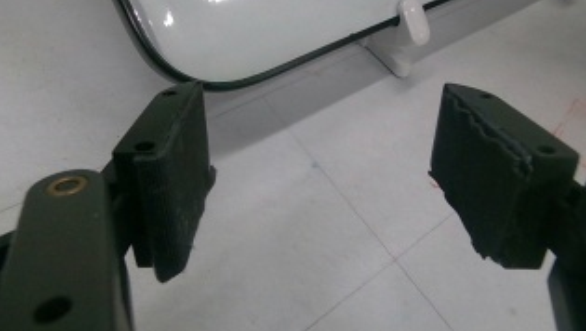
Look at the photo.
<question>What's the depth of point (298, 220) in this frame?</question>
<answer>159 mm</answer>
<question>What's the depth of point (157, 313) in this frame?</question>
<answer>134 mm</answer>
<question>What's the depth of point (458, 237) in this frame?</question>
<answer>165 mm</answer>
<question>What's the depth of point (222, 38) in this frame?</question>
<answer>144 mm</answer>
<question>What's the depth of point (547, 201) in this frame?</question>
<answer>79 mm</answer>
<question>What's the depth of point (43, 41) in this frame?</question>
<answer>184 mm</answer>
